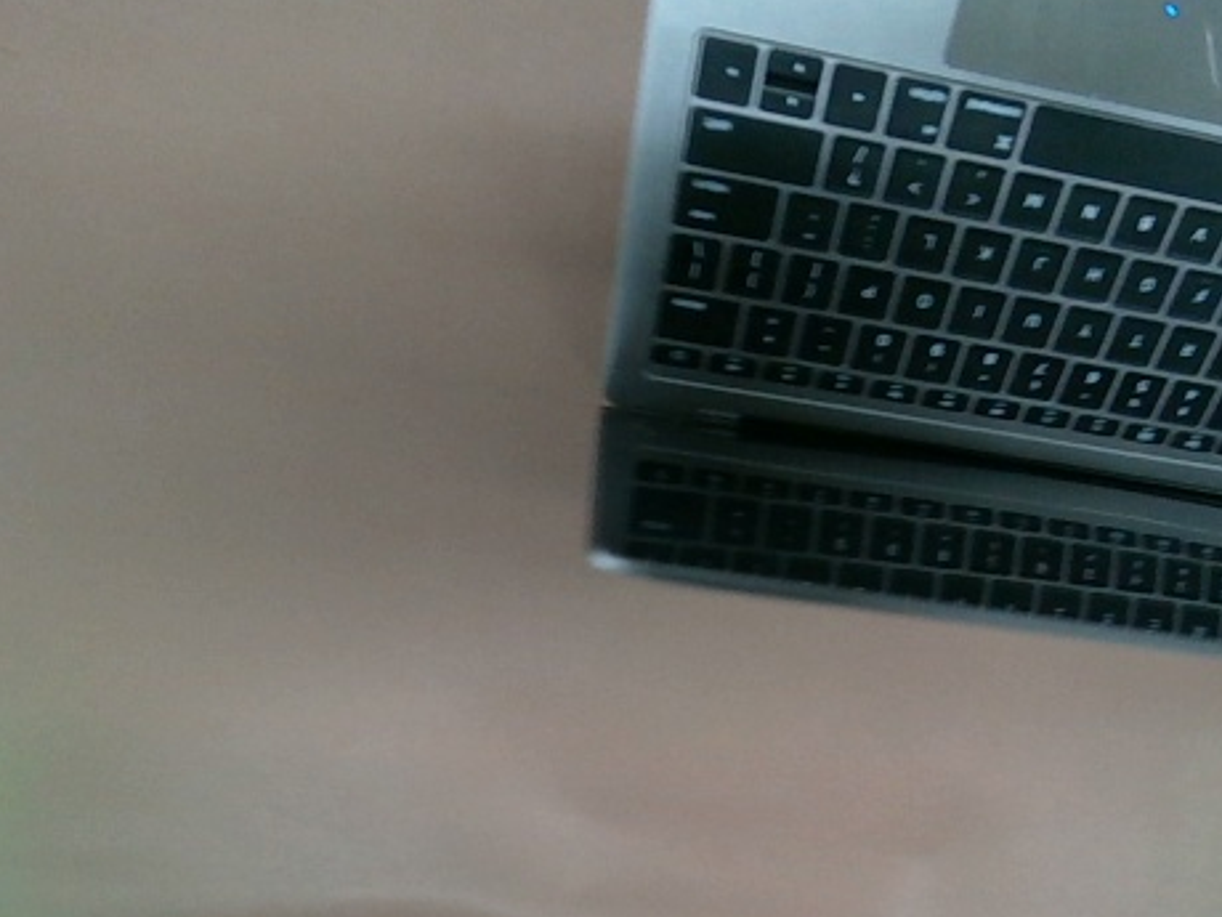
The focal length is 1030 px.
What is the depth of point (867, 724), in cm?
45.1
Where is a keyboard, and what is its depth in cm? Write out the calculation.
Position in the image: (907, 243)
Opposite edges: (1062, 437), (1120, 120)
Size in pixels = sqrt((1120 - 1062)^2 + (437 - 120)^2) = 322 px
Actual size: about 10.4 cm
Depth = focal length * actual size / size in pixels = 1030 * 10.4 / 322 = 33.3 cm
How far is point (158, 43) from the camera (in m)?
0.29
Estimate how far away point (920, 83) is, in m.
0.30
